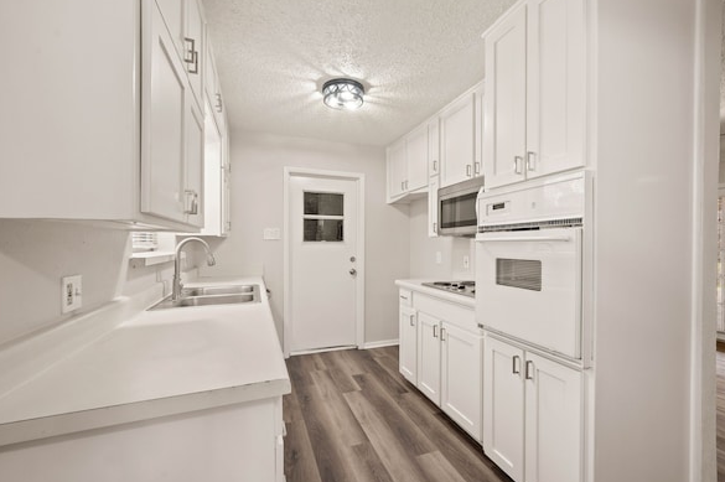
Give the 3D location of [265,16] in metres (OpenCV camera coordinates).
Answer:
(-0.50, -1.16, 1.71)

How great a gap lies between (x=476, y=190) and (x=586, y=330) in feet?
4.11

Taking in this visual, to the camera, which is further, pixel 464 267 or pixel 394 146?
pixel 394 146

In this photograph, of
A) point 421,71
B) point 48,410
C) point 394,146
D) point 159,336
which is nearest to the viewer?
point 48,410

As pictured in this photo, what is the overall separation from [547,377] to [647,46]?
141 centimetres

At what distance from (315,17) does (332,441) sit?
2.40m

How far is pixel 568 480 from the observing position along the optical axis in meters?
1.24

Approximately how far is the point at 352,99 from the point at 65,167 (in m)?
2.06

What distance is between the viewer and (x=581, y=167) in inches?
48.5

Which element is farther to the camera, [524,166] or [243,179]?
[243,179]

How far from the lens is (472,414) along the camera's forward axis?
1896 millimetres

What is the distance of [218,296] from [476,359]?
1742 millimetres

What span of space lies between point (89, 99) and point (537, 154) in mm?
1530

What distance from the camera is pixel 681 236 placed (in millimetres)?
1344

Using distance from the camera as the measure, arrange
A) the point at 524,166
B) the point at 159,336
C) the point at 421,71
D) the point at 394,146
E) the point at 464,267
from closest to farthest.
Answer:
the point at 159,336 → the point at 524,166 → the point at 421,71 → the point at 464,267 → the point at 394,146

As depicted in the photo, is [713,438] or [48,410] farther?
[713,438]

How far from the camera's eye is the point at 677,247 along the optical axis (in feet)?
4.39

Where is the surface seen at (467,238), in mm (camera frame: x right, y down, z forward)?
(955, -19, 2889)

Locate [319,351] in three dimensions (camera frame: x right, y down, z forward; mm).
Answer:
(-479, 1236, 3589)

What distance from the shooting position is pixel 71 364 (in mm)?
915

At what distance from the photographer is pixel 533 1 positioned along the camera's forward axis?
144 centimetres

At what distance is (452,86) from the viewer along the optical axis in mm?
2384

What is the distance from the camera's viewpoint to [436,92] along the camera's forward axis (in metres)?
2.48
